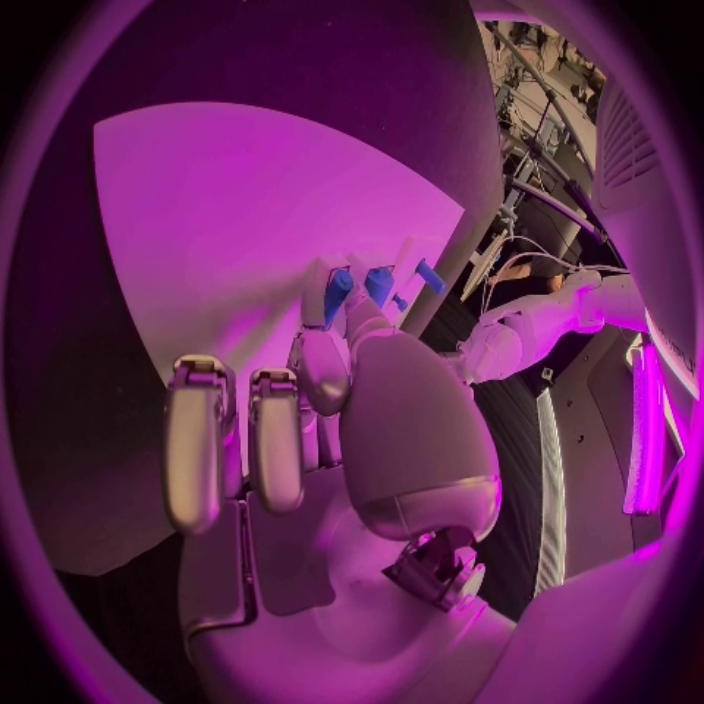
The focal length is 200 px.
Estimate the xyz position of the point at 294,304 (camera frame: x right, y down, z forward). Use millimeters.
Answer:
(-38, -27, 140)

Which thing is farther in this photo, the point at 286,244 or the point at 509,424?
the point at 509,424

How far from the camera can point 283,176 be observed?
7.8cm

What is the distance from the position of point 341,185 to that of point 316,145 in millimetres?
28

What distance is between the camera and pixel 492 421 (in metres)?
1.30

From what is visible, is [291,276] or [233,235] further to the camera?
[291,276]

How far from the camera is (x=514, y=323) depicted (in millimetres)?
312

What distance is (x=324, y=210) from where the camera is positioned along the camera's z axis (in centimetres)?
10.7

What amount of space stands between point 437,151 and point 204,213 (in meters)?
0.19

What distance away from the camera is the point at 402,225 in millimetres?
173

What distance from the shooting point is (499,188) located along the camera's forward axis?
344 millimetres

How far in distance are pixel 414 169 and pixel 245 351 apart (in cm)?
17.9

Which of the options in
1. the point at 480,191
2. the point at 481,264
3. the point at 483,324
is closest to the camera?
the point at 480,191

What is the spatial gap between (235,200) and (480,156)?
12.52 inches

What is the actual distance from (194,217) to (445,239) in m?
0.33

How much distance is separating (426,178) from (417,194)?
1.7 centimetres

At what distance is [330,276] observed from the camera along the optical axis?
0.13m

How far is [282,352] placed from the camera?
0.17 metres

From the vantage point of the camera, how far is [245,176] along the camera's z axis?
6.6 cm

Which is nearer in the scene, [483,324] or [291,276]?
[291,276]

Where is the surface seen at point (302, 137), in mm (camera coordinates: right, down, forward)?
(-20, -80, 71)

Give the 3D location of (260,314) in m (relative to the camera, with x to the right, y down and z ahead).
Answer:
(-0.056, -0.019, 0.122)

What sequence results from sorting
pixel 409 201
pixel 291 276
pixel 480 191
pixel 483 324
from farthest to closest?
pixel 483 324
pixel 480 191
pixel 409 201
pixel 291 276
